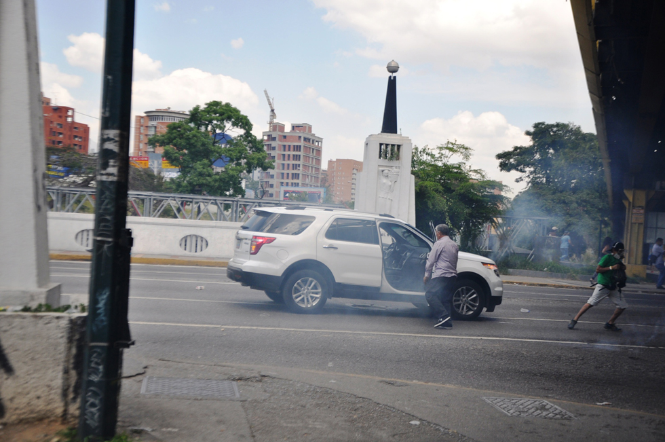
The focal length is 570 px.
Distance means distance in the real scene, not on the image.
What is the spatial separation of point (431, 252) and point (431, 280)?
464 mm

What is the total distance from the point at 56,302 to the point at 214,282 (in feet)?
32.6

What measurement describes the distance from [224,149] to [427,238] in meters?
42.6

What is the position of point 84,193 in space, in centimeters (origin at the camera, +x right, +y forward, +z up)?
(-1020, 2327, 114)

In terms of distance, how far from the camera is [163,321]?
28.2 feet

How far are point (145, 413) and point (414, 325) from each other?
613 cm

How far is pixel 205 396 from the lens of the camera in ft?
16.4

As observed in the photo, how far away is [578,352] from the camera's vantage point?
863cm

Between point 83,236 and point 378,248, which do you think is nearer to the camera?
point 378,248

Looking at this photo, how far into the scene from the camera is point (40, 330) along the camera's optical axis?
12.3 feet

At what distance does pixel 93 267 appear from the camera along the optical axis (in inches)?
145

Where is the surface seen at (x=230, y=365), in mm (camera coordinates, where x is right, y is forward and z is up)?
(-1135, 6285, -1606)

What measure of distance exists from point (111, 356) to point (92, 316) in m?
0.29

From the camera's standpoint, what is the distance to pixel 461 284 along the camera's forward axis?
34.6 feet

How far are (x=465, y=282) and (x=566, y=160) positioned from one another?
31901mm

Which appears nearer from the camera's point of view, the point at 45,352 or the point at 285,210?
the point at 45,352

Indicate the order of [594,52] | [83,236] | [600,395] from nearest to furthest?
[600,395] < [594,52] < [83,236]

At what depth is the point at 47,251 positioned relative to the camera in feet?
14.2

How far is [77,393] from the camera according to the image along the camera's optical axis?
3.81m

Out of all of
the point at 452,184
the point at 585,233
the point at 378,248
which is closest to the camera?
the point at 378,248

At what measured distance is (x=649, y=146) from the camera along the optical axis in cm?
2164

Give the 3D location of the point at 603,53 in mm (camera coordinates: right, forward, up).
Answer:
(5943, 12398, 3659)

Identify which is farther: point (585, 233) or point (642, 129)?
point (585, 233)
